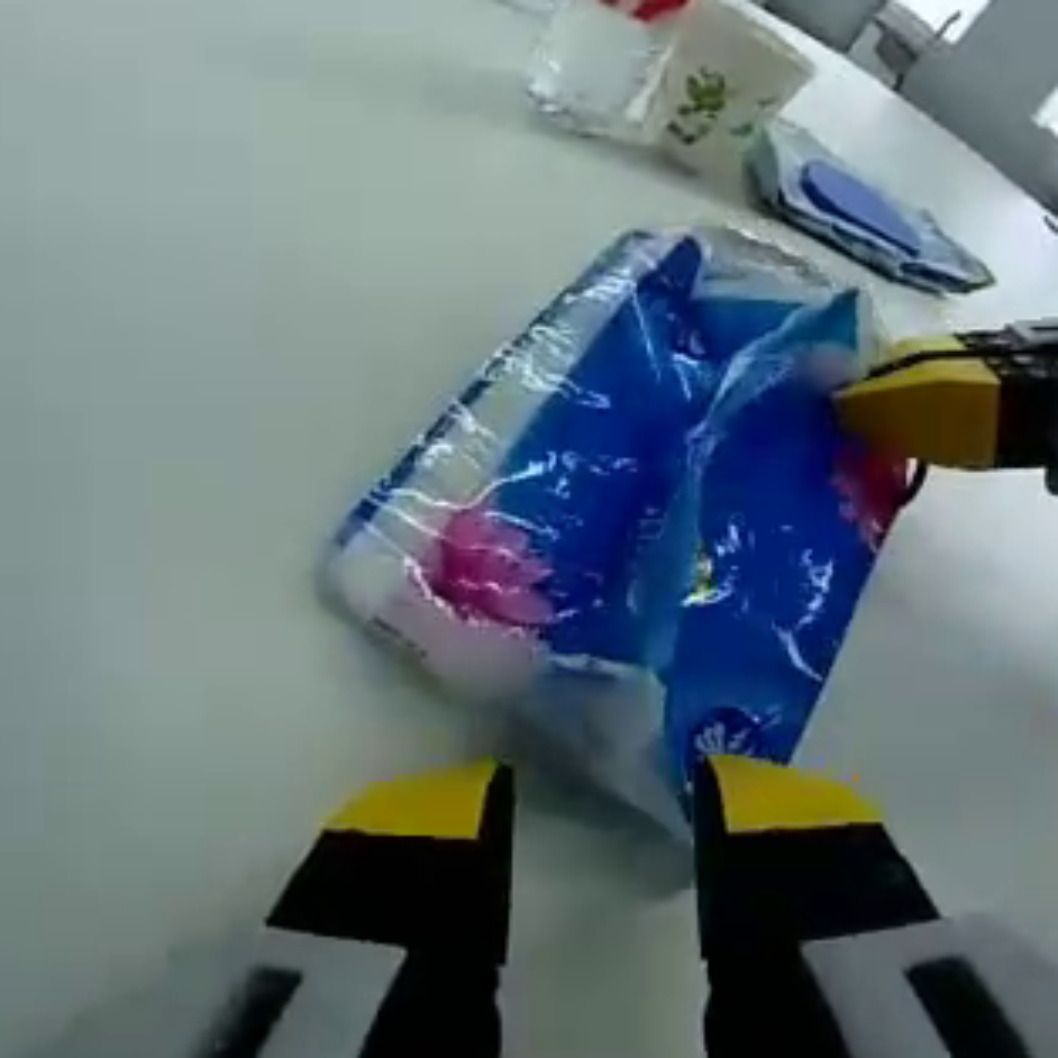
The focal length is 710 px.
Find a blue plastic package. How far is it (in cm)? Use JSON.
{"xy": [625, 544], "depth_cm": 14.3}
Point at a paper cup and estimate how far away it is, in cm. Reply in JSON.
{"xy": [736, 72], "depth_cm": 30.0}
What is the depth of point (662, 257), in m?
0.187
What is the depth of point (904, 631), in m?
0.208
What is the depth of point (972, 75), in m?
2.554
